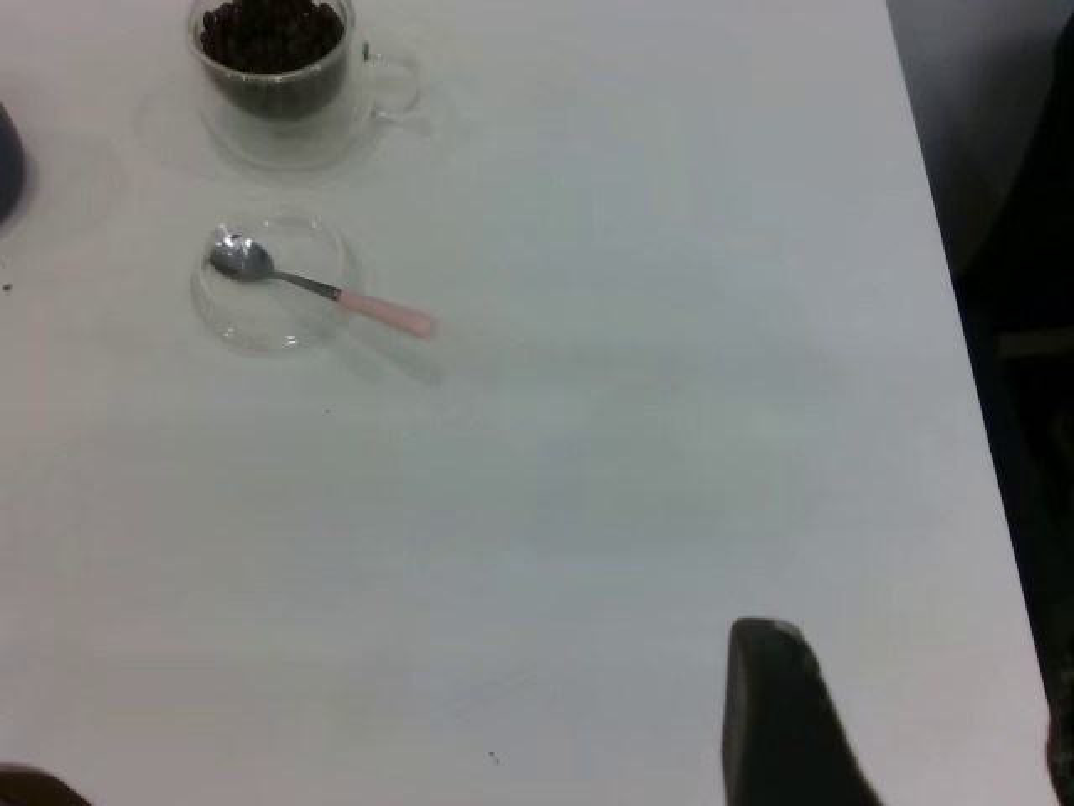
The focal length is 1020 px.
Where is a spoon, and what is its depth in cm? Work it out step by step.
Position in the image: (240, 259)
Endpoints: (214, 248), (427, 338)
Apparent size = √((427 − 214)² + (338 − 248)²) = 231 px
Real size ≈ 12.8 cm
Depth = focal length × real size / apparent size = 1020 × 12.8 / 231 = 56.5 cm
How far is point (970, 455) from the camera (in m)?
0.53
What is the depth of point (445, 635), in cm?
46.5
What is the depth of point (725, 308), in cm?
56.0
